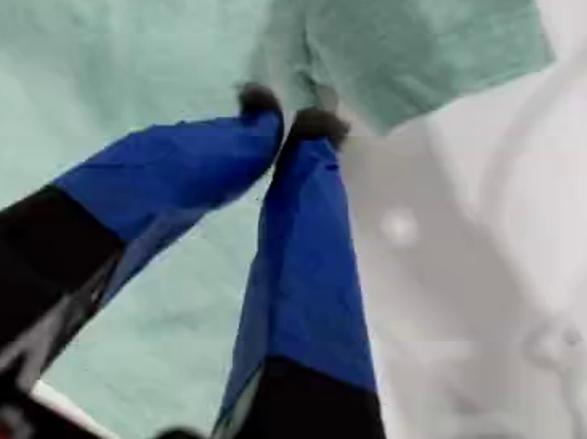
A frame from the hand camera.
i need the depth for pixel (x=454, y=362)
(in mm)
About 309 millimetres.
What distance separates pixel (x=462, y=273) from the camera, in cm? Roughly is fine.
29 centimetres from the camera.
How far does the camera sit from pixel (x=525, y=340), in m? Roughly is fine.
0.29 metres.
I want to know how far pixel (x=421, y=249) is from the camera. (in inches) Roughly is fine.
It's about 12 inches away.
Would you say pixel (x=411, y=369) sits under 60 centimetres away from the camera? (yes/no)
yes
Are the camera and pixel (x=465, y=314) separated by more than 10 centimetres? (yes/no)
yes
